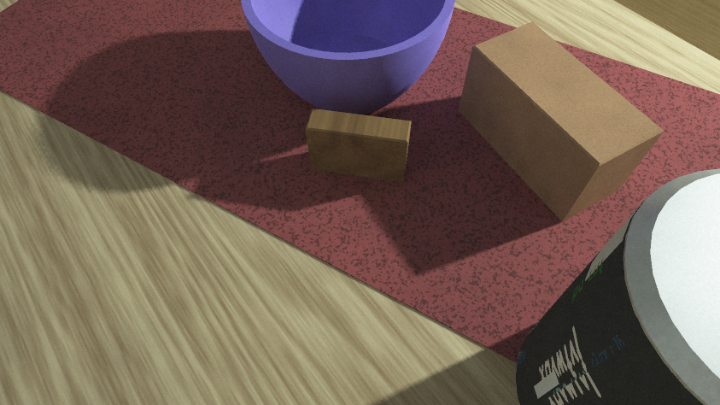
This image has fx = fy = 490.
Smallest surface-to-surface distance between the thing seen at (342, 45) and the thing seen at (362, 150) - 10 millimeters
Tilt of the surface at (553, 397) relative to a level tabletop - 90°
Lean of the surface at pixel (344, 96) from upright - 18°
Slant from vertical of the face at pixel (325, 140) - 0°
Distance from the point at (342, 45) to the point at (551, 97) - 142 millimeters
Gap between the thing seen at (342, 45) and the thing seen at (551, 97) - 16 millimeters
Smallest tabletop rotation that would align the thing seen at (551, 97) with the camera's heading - 29°
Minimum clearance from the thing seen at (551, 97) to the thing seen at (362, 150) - 47 millimeters
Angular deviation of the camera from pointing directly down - 33°
